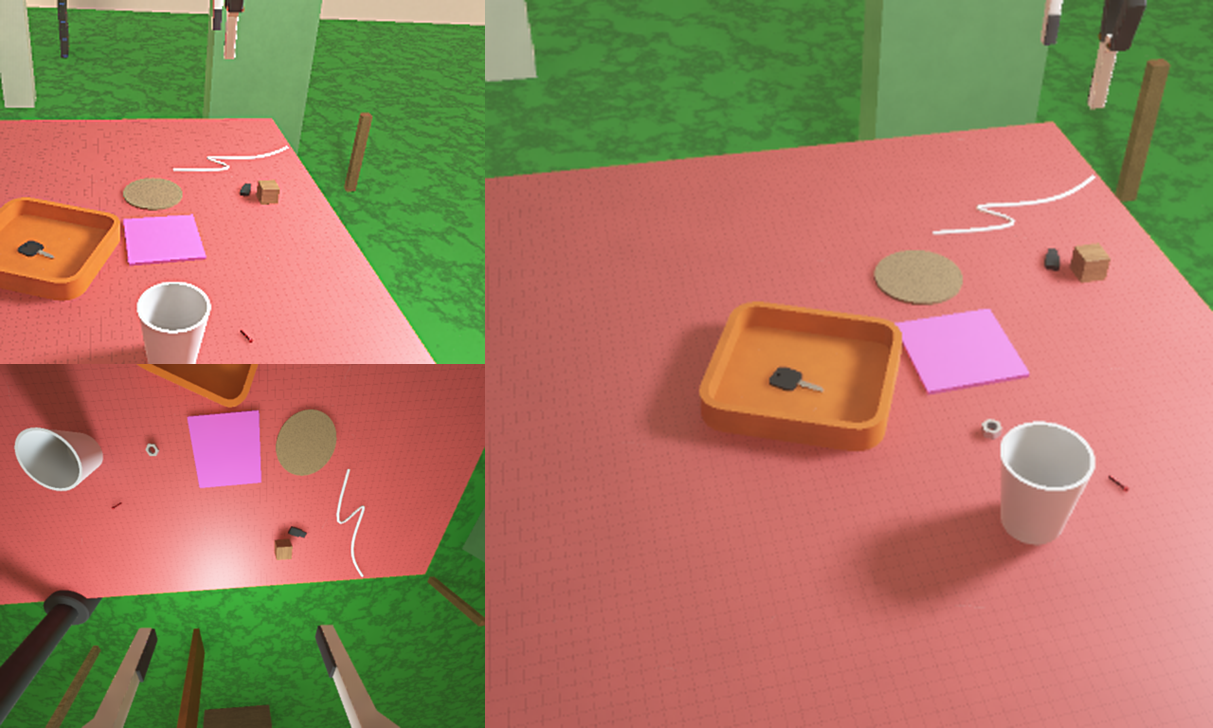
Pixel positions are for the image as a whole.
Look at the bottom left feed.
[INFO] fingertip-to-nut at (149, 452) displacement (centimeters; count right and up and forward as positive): [-12.9, 7.0, 27.4]
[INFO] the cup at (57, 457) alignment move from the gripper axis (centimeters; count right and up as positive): [-25.4, 6.7]
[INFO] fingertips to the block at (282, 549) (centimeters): 28.8
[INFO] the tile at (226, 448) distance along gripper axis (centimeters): 27.7
